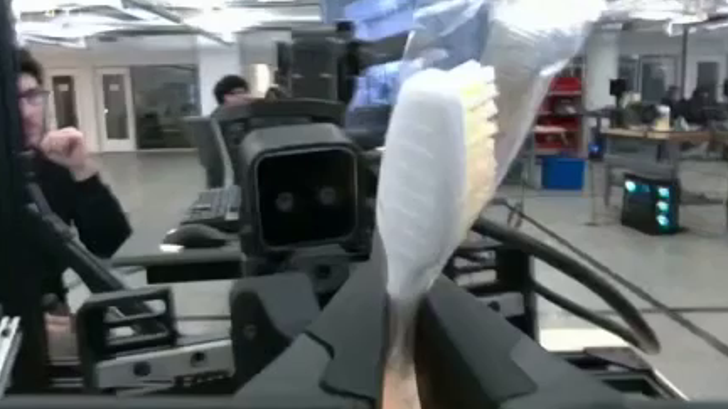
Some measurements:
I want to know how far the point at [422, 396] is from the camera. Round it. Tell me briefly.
The distance from the camera to the point at [422, 396] is 9 cm.
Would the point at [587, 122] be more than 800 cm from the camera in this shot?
nope
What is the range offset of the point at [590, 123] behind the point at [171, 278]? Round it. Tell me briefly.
The point at [590, 123] sits deeper in the scene than the point at [171, 278], by 469 cm.
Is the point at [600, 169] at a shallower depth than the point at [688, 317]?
nope
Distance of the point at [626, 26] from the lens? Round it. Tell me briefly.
The range from the camera to the point at [626, 26] is 539 cm.
